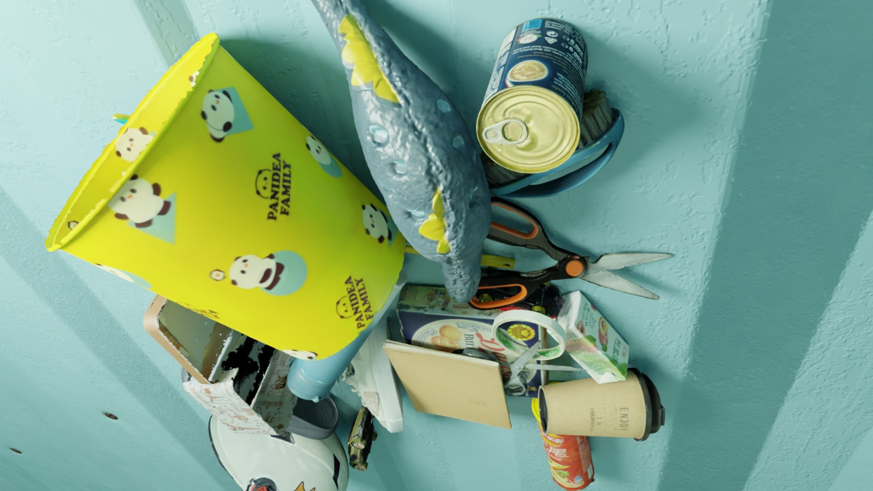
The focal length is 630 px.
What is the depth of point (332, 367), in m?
0.739
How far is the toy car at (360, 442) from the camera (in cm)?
108.2
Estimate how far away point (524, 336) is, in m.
0.715
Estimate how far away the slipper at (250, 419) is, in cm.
98.4
